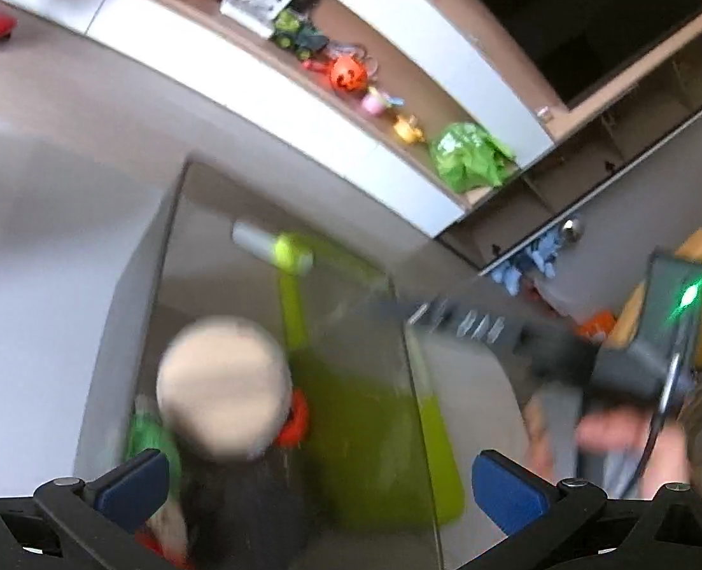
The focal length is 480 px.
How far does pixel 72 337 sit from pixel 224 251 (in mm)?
146

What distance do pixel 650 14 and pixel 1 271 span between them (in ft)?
7.320

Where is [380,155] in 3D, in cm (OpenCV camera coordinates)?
(11.7, -50.7, 183.4)

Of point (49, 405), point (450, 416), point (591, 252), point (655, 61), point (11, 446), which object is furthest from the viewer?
point (591, 252)

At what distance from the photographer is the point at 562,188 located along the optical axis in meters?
2.192

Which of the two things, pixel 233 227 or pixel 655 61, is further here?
pixel 655 61

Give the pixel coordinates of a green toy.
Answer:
(146, 437)

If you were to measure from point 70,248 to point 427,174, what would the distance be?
1708mm

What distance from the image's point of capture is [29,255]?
0.344 m

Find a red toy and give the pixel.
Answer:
(295,420)

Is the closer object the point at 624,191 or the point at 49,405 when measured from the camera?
the point at 49,405

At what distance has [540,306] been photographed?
118.29 inches

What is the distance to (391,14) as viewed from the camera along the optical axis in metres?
1.423

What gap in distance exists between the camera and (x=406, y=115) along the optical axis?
1.966m

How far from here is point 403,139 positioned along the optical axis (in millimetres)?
1927

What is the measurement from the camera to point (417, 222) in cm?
212.4

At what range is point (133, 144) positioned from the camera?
3.727 ft

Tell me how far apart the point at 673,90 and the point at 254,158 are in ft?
6.365

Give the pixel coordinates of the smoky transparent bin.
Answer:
[140,313]

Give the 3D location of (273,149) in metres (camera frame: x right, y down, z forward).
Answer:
(-0.269, -0.490, 1.663)
